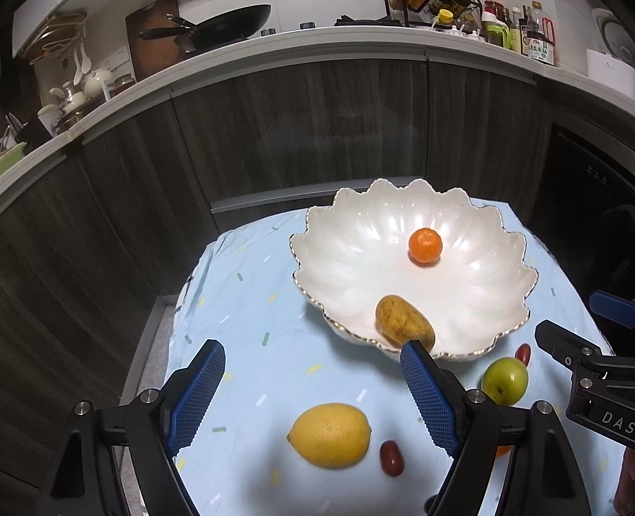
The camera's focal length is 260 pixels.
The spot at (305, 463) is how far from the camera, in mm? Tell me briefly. The distance between the lens and the spot at (305, 463) is 172mm.
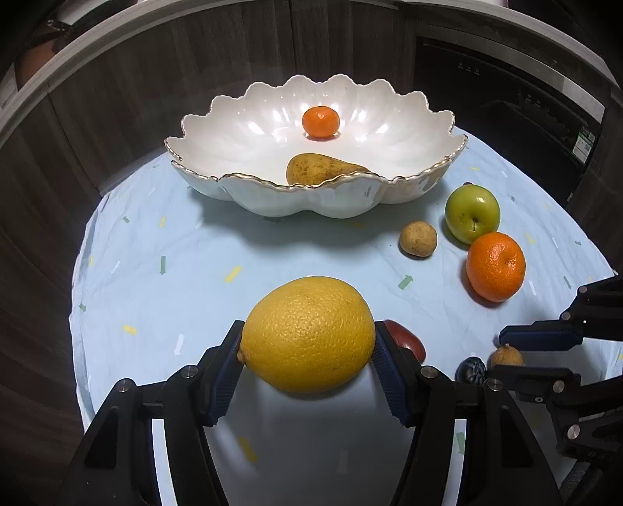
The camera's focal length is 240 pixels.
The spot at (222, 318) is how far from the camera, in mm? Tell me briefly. The distance between the lens and the spot at (222, 318) is 142mm.
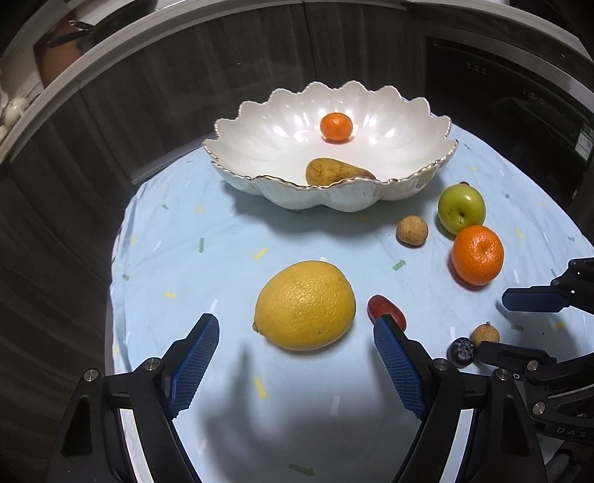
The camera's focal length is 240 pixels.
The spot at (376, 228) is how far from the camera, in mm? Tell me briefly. The distance between the lens and the spot at (376, 228) is 206mm.
